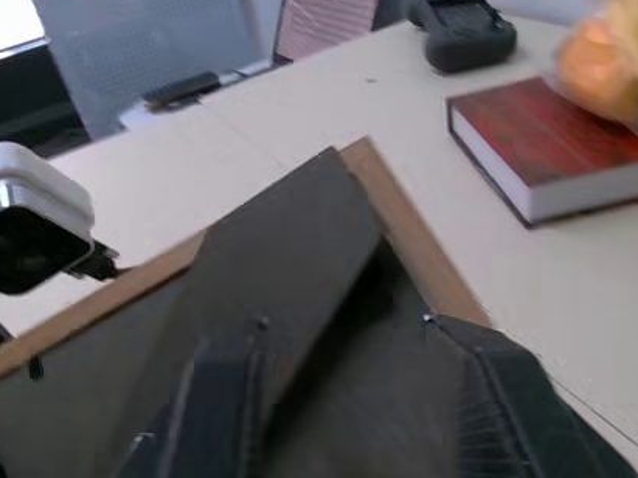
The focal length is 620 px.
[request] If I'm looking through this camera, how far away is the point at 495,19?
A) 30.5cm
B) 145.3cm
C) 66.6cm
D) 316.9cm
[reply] C
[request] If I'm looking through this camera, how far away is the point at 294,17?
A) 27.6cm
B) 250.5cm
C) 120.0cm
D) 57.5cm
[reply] C
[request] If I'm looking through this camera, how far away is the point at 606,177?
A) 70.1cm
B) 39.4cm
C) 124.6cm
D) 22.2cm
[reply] B
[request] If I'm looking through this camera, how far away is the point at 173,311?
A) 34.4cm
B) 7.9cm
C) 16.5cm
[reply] C
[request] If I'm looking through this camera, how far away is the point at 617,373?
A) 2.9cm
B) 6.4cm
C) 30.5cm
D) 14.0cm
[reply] C
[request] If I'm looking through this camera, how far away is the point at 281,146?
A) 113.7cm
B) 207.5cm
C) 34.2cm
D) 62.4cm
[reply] D
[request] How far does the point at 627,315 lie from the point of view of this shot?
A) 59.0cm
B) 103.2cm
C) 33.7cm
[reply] C
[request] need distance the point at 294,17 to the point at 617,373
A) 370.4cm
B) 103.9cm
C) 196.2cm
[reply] B
